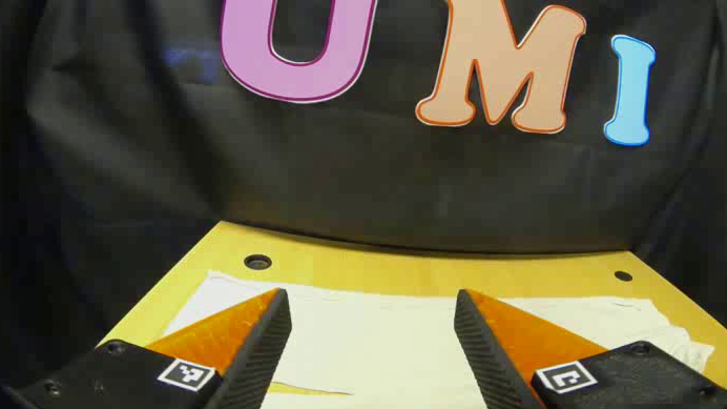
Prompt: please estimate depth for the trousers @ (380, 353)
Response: The depth is 38.7 cm.

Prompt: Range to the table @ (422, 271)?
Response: Its depth is about 58.6 cm.

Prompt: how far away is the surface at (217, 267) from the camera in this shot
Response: Close to 49.9 cm.

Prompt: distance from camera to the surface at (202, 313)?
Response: Roughly 39.4 cm from the viewpoint.

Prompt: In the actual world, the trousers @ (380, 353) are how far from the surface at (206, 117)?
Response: About 46.8 cm.

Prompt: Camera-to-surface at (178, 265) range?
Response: Roughly 47.5 cm.

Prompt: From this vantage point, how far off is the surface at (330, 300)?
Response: Looks like 47.8 cm.

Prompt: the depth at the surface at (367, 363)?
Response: It's roughly 37.0 cm from the lens.

